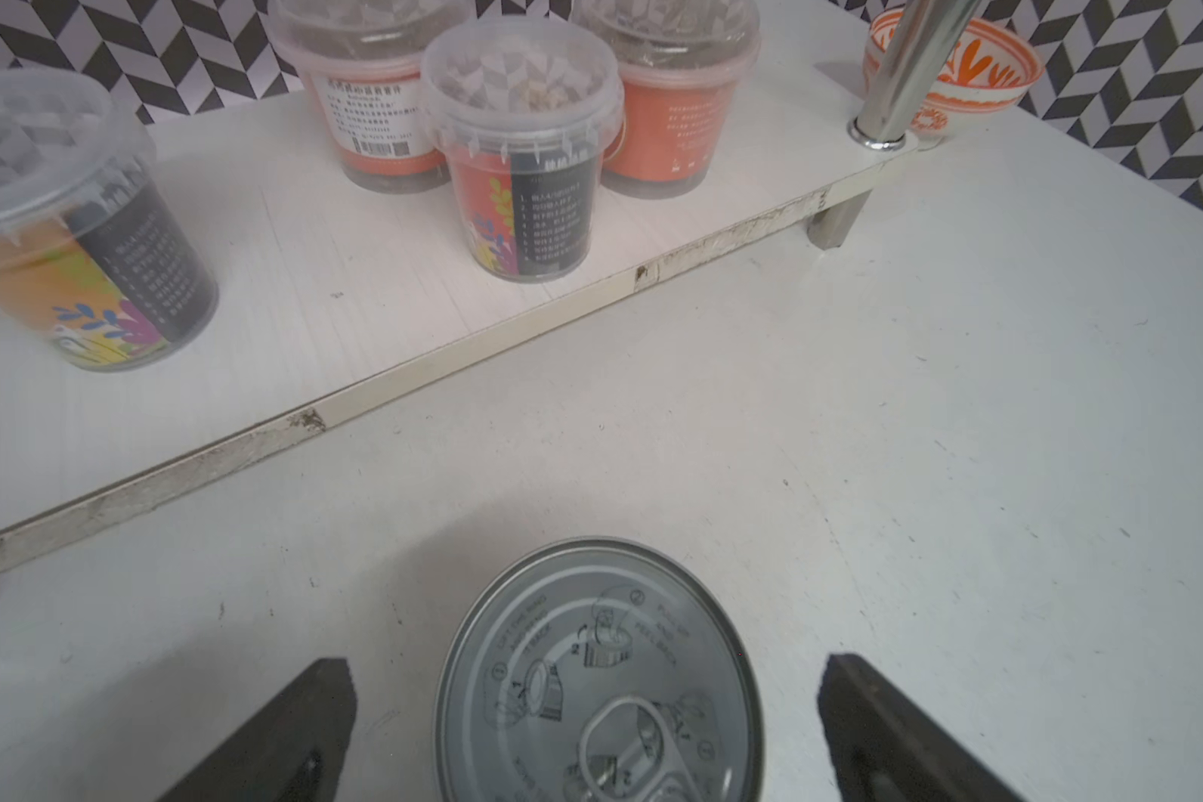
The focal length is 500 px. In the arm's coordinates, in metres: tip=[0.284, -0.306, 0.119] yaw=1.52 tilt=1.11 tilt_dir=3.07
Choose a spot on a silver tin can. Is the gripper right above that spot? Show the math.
Silver tin can: at (598, 648)
Spot straight below the gripper: (556, 686)
Offset right in the image ≈ 0.010 m
Offset up in the image ≈ 0.007 m
Image right, in the arm's axes = (cos(yaw), sin(yaw)) = (cos(1.52), sin(1.52)) = (0.051, 0.999)
Image up, in the arm's axes = (-sin(yaw), cos(yaw)) = (-0.999, 0.051)
Move = offset right × image right + offset up × image up = 0.010 × (0.051, 0.999) + 0.007 × (-0.999, 0.051) = (-0.006, 0.010) m
Goal = tip + move = (0.284, -0.306) + (-0.006, 0.010) = (0.278, -0.296) m
Distance to move = √((-0.006)² + 0.010²) = 0.012 m
Lined up (within 0.02 m)? 0.012 < 0.02, so yes
